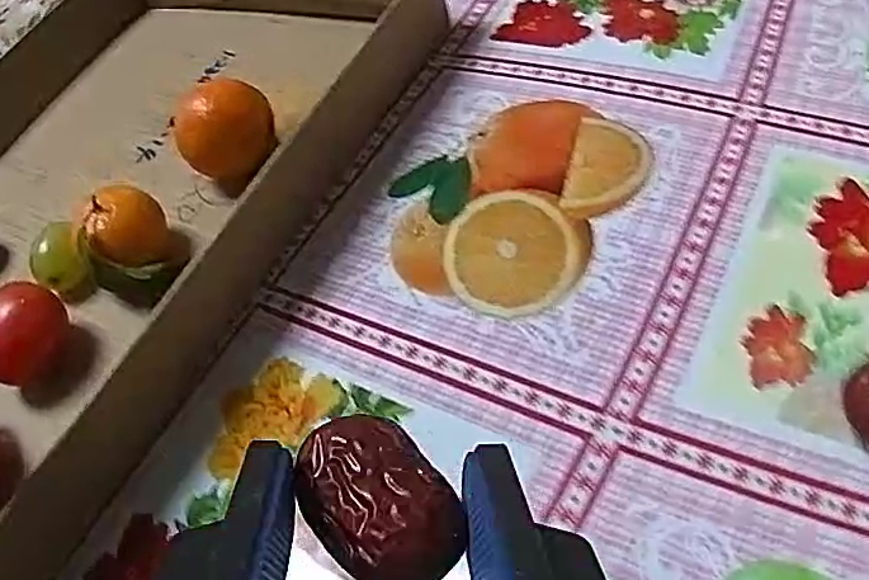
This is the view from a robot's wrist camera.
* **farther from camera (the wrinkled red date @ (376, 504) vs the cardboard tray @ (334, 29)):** The cardboard tray.
